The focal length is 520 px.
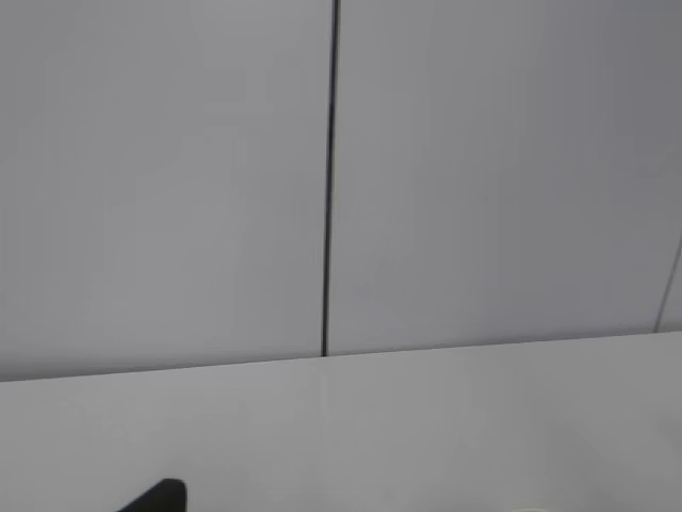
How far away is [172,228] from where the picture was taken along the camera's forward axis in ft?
1.665

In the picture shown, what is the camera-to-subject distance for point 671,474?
44.8cm

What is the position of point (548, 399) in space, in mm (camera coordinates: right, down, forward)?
(207, 160, 528)

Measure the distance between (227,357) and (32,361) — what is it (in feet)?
0.647

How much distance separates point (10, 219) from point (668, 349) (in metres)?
0.696

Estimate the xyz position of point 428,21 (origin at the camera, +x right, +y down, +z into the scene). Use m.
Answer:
(0.077, -0.190, 0.463)

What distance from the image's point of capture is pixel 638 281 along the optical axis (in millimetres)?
625

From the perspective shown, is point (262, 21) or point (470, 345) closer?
point (262, 21)

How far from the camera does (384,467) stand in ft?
1.489

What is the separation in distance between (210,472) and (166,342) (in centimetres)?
16.2

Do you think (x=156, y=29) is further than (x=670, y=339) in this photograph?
No

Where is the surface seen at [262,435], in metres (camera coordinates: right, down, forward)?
(-0.072, 0.182, 0.486)

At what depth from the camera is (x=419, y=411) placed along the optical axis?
513 millimetres

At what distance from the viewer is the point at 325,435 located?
1.593 ft

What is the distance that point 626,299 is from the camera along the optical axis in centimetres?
63.4

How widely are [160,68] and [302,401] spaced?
0.335m

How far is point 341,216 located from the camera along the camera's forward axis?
1.736 feet

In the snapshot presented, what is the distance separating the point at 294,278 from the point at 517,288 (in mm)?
257

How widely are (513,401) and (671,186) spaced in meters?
0.293

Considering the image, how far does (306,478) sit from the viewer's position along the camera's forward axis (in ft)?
1.456
